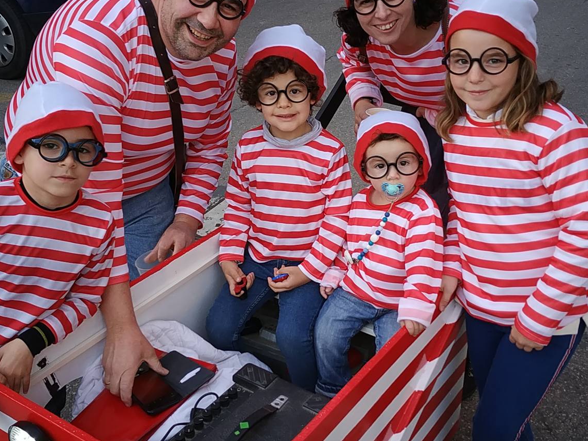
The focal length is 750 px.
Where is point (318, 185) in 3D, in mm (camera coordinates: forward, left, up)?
(2731, -90, 128)

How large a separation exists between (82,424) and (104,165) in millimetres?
787

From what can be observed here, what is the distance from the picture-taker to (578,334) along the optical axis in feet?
7.56

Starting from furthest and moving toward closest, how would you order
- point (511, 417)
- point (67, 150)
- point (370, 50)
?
1. point (370, 50)
2. point (511, 417)
3. point (67, 150)

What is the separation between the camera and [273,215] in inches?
110

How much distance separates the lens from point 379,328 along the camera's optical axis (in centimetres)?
254

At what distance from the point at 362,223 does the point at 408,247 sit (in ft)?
0.75

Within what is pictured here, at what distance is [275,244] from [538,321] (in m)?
1.05

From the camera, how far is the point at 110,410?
2.24 m

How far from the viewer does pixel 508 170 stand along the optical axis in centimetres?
209

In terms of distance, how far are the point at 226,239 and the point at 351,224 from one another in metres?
0.48

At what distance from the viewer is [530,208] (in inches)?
82.7

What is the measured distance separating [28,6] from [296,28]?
436 cm

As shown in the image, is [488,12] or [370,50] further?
[370,50]

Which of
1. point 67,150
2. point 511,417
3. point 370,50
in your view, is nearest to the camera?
point 67,150

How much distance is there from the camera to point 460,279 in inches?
92.4

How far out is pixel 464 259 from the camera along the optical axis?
91.4 inches

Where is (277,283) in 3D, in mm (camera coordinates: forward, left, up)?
(2699, 61, -229)

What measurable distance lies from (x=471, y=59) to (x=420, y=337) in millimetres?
810

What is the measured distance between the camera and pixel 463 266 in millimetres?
2339

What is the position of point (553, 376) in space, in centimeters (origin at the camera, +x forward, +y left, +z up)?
(224, -78, -46)

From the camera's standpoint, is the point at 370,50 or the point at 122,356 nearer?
the point at 122,356
